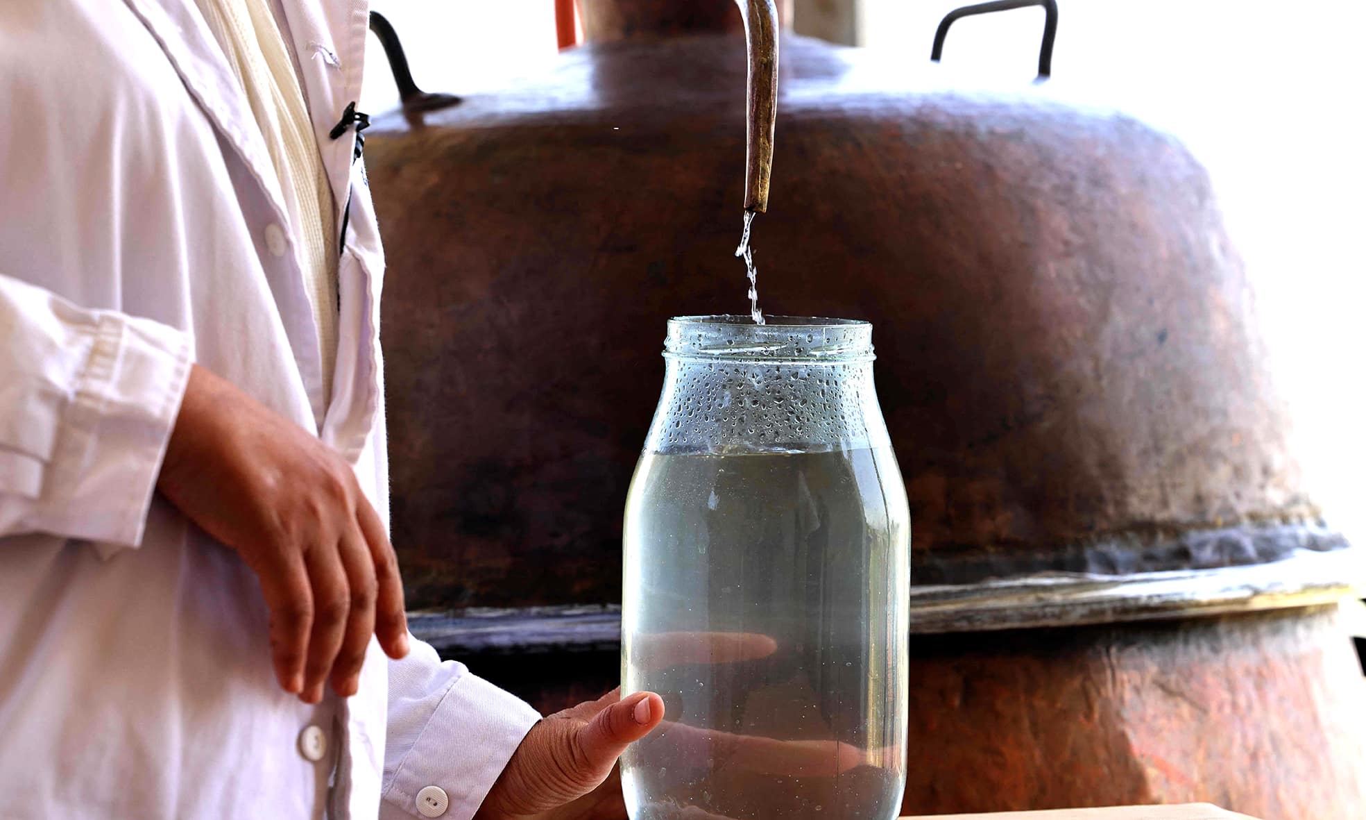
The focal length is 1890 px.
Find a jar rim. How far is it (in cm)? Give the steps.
Position in the image: (771, 339)
Endpoints: (664, 339), (872, 342)
Size in pixels = √((872 - 664)² + (342 - 339)²) = 208 px
Real size ≈ 11.0 cm
Depth = focal length · real size / size in pixels = 1890 · 11.0 / 208 = 100.0 cm
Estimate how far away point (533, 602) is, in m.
1.460
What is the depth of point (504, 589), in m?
1.465
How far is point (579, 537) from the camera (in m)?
1.463
